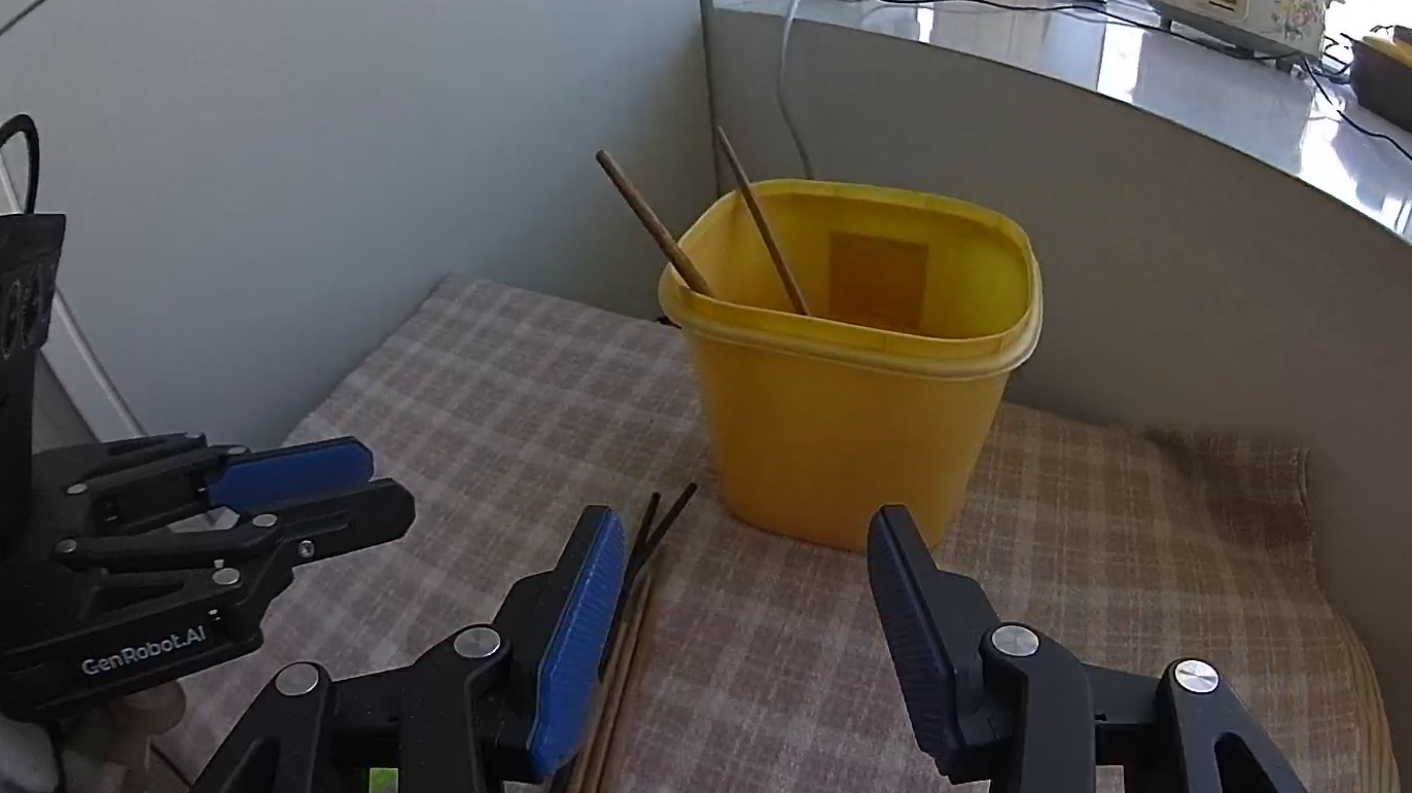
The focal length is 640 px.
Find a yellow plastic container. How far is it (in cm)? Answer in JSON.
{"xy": [852, 409], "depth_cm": 22.2}
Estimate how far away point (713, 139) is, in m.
0.60
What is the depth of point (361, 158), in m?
0.40
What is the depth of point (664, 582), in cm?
28.3
